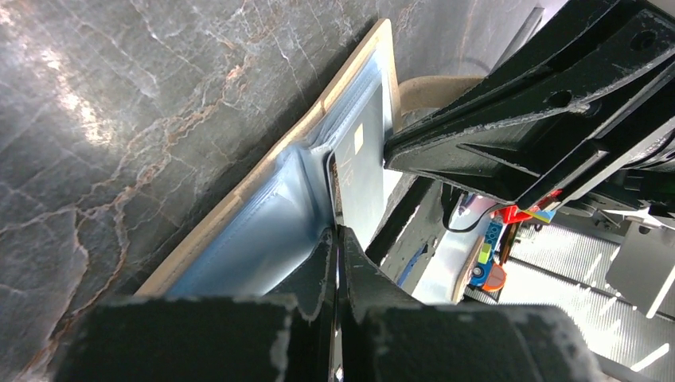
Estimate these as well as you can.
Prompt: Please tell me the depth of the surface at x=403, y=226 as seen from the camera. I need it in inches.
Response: 10.7 inches

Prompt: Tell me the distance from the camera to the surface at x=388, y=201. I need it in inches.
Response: 8.9 inches

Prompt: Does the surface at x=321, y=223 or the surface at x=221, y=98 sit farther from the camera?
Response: the surface at x=321, y=223

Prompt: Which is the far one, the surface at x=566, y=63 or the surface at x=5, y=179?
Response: the surface at x=566, y=63

